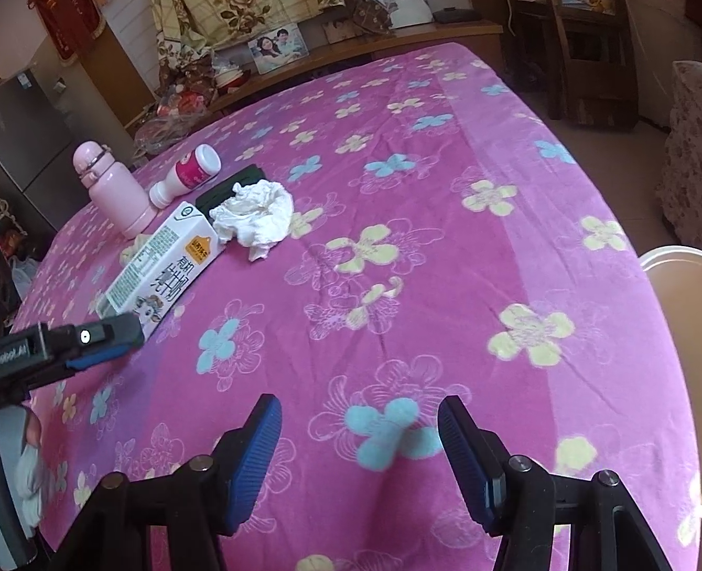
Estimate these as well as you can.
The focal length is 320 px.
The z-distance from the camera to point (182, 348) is 21.1 cm.
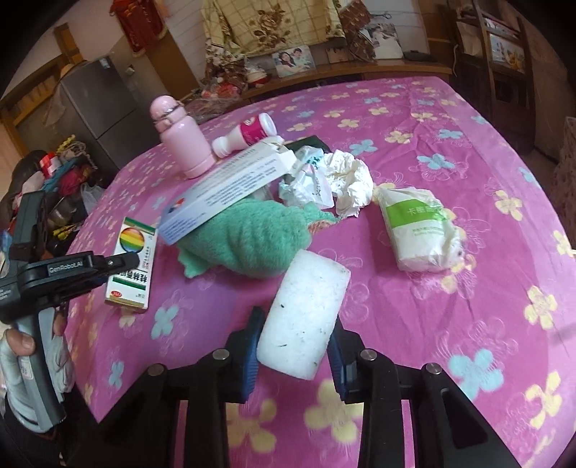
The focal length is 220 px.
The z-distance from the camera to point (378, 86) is 40.5 cm.
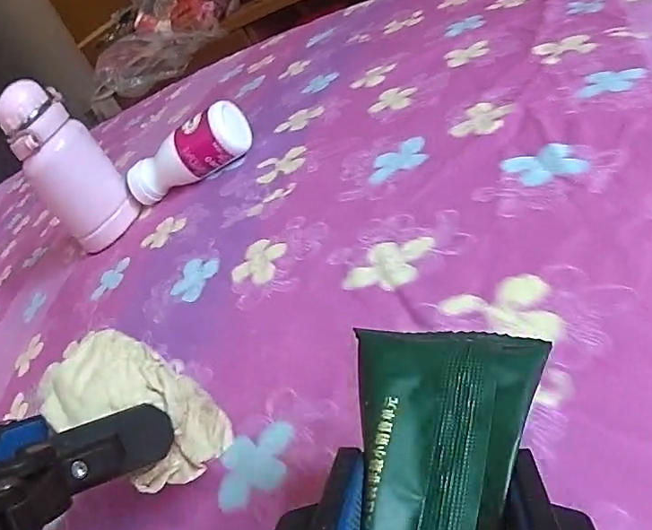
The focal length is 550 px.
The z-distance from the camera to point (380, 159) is 33.8 cm.
